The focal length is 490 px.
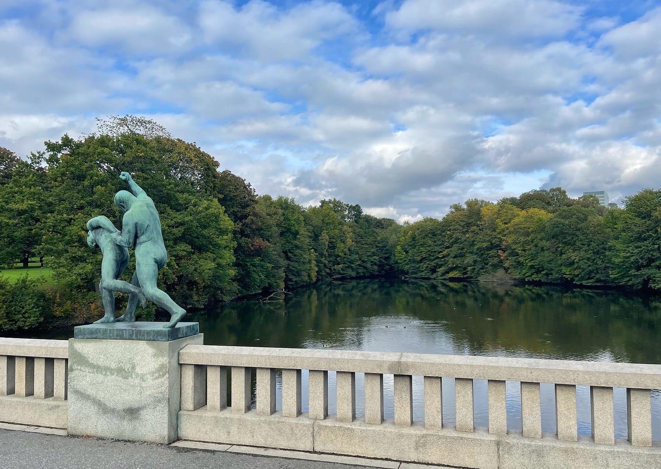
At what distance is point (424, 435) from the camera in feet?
12.8

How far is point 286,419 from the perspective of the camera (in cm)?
425

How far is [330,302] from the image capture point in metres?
44.0

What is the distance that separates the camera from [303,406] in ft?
46.7

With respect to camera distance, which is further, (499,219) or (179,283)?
(499,219)

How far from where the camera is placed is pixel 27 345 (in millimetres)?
4910

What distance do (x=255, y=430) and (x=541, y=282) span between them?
65.8 m

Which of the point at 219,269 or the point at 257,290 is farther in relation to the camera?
the point at 257,290

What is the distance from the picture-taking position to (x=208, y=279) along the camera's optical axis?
34531mm

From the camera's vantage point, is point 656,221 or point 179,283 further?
point 656,221

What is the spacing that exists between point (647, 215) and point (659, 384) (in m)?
52.1

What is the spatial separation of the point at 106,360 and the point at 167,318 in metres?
26.4

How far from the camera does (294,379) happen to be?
4.28 meters

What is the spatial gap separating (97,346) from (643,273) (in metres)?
51.4

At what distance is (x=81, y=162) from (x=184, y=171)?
36.6 ft

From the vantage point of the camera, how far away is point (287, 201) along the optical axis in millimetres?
62562

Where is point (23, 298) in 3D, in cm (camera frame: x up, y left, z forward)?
(-312, 1483, 2389)

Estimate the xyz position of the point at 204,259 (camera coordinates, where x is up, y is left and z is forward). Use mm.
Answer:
(-1631, 8083, 31703)

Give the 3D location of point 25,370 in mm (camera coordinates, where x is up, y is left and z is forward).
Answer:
(-1386, 3106, 5027)

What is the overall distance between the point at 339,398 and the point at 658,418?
518 inches

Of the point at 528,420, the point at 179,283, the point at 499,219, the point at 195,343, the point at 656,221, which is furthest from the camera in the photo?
the point at 499,219

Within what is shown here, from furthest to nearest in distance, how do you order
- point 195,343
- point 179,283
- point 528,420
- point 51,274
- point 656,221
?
point 656,221 > point 179,283 > point 51,274 > point 195,343 > point 528,420
